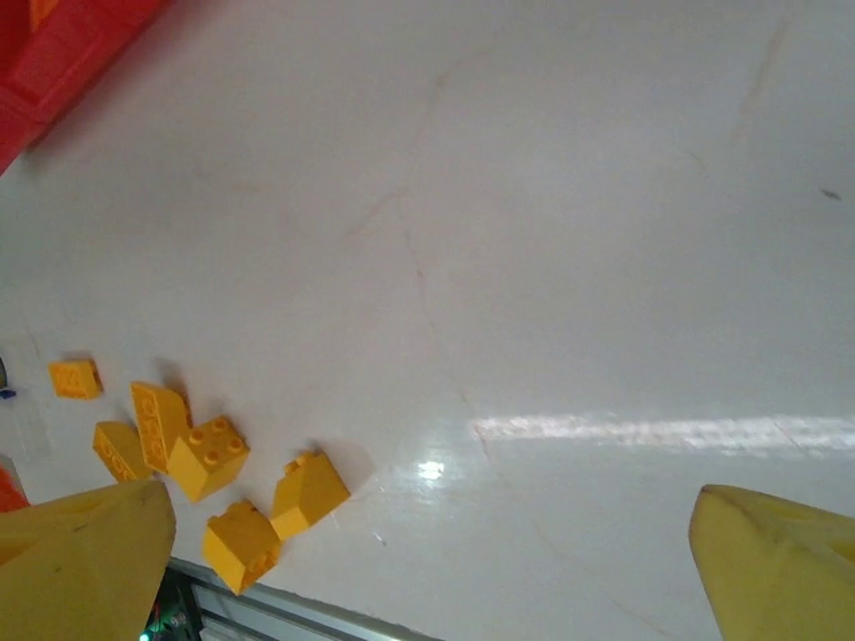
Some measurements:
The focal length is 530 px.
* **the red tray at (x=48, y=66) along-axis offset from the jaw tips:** 24 centimetres
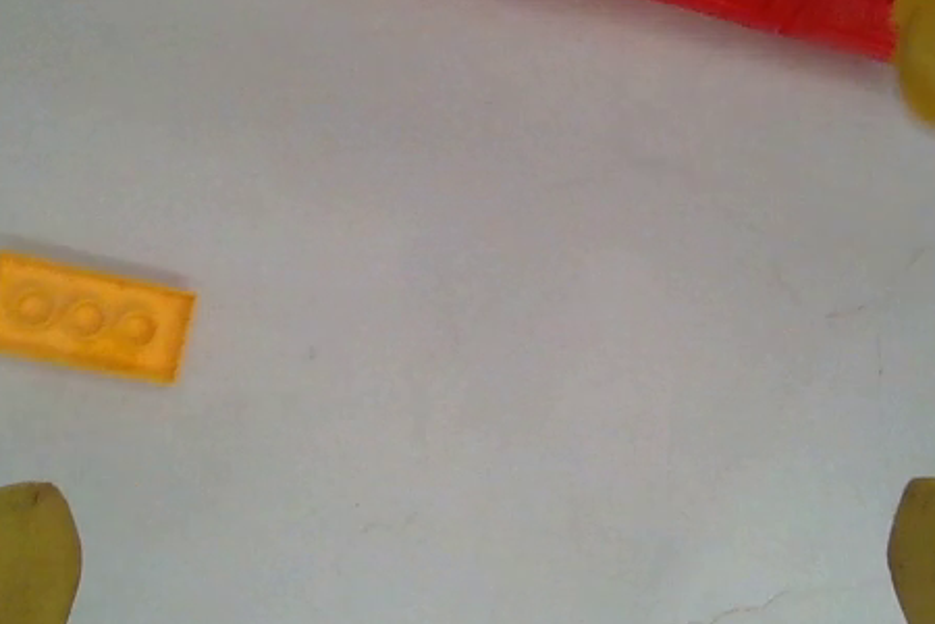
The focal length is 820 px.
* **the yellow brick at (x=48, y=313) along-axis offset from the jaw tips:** 15 centimetres
